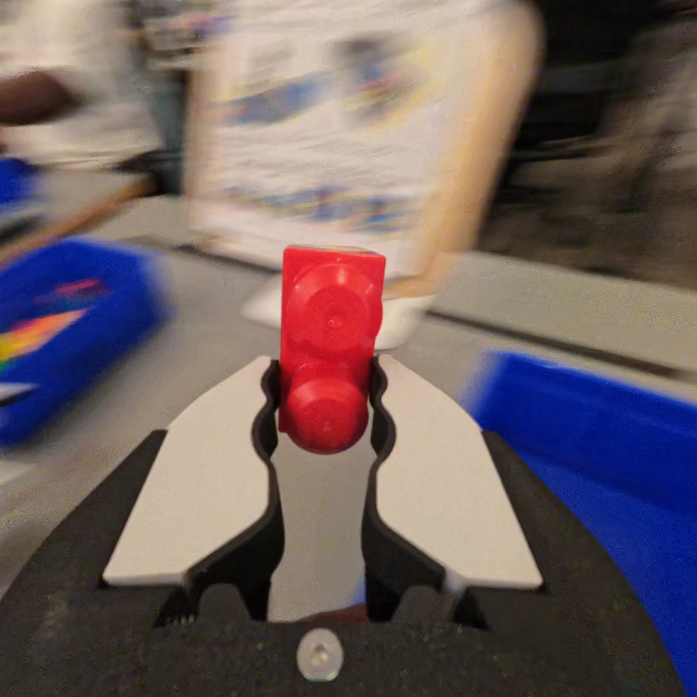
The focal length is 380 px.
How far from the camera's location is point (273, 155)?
44.7 centimetres

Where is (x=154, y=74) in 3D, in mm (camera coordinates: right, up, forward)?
(-631, 865, 1300)

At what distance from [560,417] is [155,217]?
87.1cm

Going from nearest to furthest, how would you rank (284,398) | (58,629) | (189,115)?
(58,629)
(284,398)
(189,115)

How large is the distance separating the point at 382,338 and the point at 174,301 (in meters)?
0.356

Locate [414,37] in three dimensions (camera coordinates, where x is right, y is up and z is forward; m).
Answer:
(0.055, 0.265, 0.370)

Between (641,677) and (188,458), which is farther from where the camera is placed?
(188,458)

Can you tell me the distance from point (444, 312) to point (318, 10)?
357 mm

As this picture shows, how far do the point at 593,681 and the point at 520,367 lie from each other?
0.337 metres

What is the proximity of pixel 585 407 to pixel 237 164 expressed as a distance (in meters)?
0.451

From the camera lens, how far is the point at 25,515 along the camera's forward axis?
369mm

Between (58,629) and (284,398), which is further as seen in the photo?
(284,398)

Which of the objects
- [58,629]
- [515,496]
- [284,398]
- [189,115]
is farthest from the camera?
[189,115]

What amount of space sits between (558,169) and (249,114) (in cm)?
257.0

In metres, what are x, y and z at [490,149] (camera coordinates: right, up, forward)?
(0.120, 0.167, 0.360)

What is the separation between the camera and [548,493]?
77mm

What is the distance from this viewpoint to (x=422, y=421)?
9.6cm

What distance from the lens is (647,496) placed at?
357 mm

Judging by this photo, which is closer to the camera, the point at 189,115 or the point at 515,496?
the point at 515,496

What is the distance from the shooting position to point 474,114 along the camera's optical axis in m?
0.360

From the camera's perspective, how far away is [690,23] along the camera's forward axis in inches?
65.09

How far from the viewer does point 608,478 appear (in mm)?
372

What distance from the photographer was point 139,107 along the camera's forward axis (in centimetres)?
131.6
